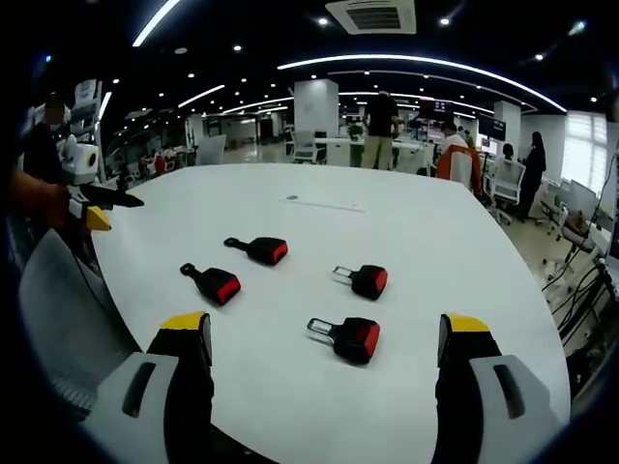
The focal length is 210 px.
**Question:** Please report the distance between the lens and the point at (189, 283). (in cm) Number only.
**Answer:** 31.6

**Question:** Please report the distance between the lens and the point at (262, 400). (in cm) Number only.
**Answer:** 15.3

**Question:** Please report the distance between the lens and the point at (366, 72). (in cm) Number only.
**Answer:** 415.8

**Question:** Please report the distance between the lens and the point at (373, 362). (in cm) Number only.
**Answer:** 19.5

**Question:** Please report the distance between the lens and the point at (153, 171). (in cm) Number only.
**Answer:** 394.1

